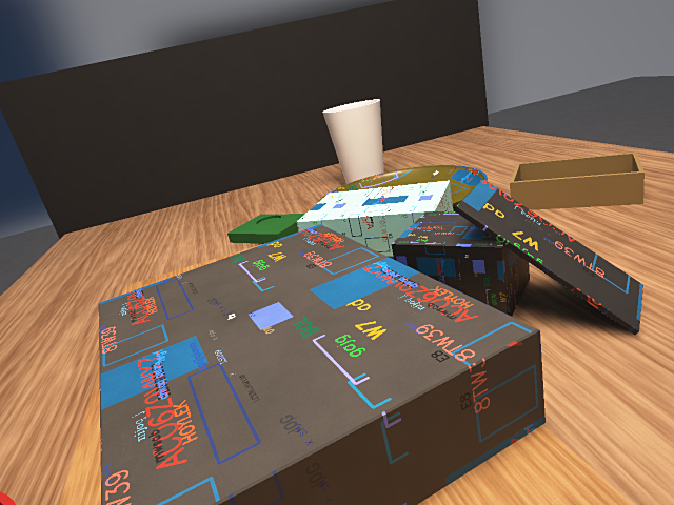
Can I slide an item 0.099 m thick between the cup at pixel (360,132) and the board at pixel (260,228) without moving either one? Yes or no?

yes

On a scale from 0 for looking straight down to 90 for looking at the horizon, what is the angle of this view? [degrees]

69

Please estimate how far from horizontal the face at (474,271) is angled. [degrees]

90

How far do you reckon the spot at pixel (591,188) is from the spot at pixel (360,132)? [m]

0.333

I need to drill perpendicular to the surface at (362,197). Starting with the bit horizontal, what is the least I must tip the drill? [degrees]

90

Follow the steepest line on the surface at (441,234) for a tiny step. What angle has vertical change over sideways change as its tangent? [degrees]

0

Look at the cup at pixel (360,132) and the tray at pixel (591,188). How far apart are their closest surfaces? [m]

0.227

